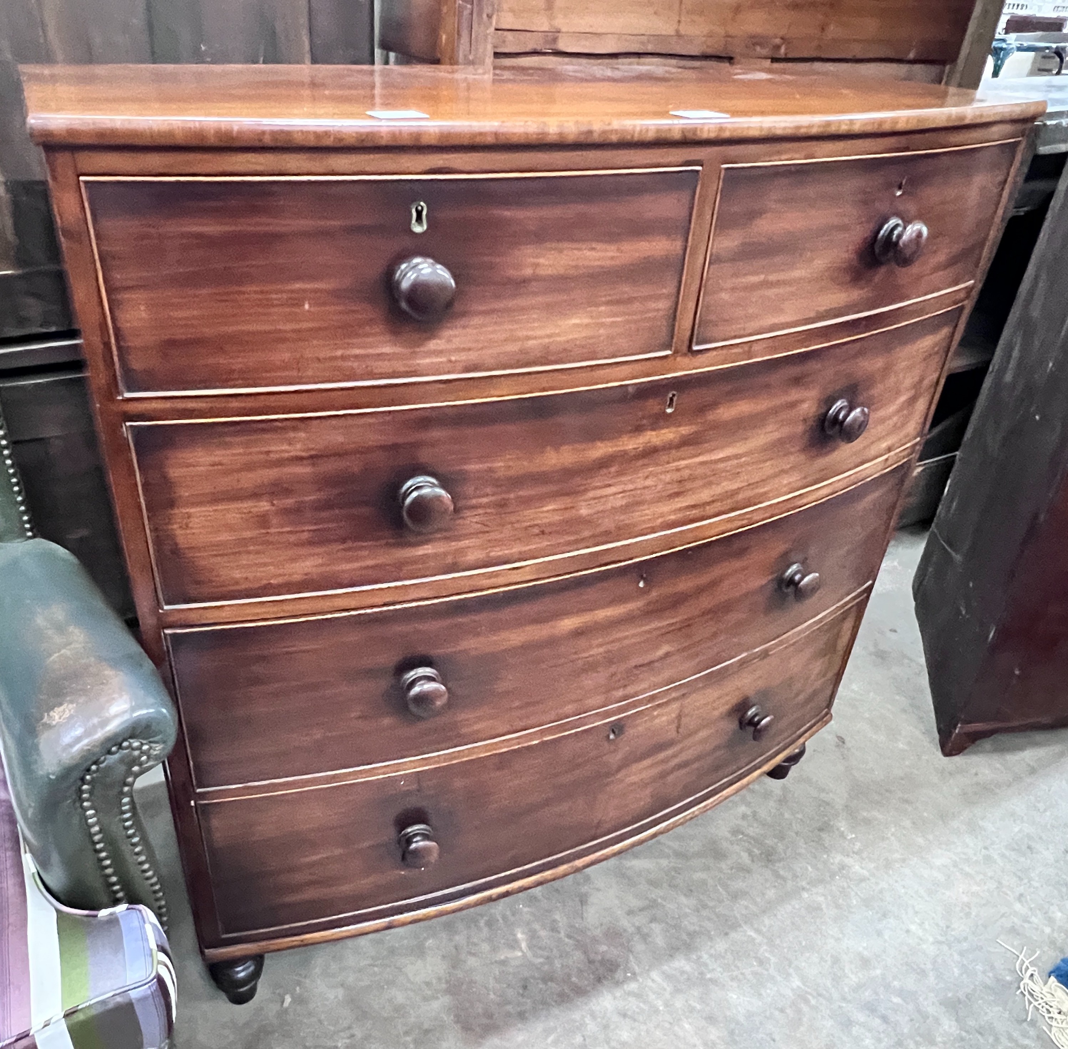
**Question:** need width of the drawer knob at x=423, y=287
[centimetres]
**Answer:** 5.5 cm.

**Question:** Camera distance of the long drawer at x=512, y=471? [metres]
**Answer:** 1.418 m.

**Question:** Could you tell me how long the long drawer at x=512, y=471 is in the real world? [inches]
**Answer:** 32.8 in.

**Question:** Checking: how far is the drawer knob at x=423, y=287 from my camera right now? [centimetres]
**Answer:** 123.1 cm.

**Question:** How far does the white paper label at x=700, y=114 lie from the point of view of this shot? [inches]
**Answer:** 53.0 in.

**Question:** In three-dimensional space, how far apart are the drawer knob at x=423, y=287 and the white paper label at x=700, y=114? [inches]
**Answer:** 13.8 in.

